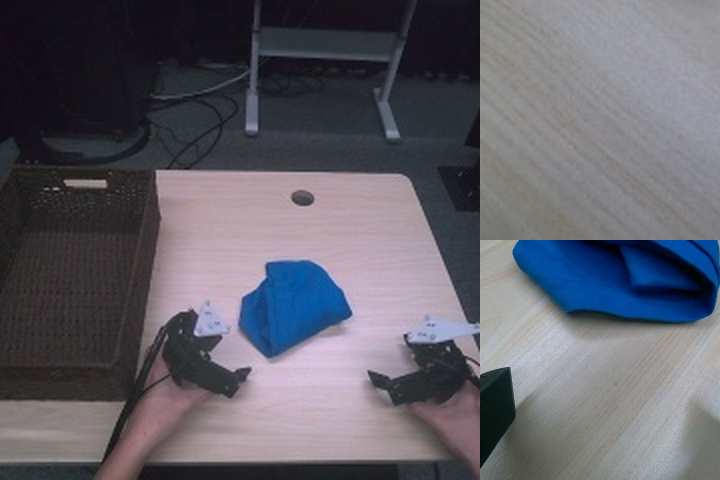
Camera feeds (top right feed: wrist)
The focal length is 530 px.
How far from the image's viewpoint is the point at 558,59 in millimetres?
121

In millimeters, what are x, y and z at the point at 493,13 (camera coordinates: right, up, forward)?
(-25, 25, 129)

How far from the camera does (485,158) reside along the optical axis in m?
0.110

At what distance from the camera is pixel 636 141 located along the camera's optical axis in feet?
0.358

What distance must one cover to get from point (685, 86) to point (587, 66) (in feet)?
0.073

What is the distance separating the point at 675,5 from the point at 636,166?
4.3 cm

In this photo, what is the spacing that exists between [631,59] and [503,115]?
0.031 m

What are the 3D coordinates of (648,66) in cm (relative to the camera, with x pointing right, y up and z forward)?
(1.1, 1.2, 11.8)

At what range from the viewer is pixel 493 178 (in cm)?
10.8

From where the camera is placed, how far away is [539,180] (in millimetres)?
107

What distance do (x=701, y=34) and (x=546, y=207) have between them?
0.175ft

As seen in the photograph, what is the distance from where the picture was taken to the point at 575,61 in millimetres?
121

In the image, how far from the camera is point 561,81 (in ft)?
0.388

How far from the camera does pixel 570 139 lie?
0.363 ft

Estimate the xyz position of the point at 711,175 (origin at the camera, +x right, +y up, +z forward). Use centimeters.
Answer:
(2.3, -1.1, 10.4)

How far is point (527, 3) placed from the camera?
13.0 centimetres
